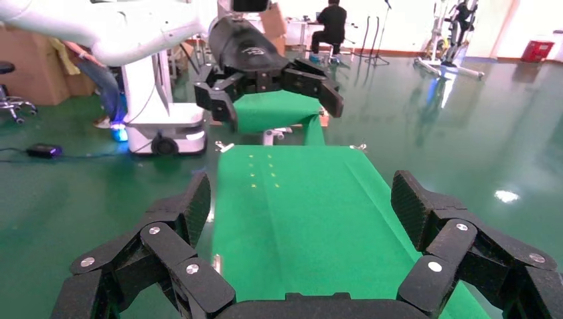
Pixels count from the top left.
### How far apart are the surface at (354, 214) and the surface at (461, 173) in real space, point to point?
163.9 cm

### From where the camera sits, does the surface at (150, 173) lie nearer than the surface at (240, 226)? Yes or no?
No

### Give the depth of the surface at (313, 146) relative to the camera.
115.9 cm

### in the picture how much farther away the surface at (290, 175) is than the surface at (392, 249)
26.3 cm

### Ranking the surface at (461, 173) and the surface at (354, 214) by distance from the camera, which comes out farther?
The surface at (461, 173)

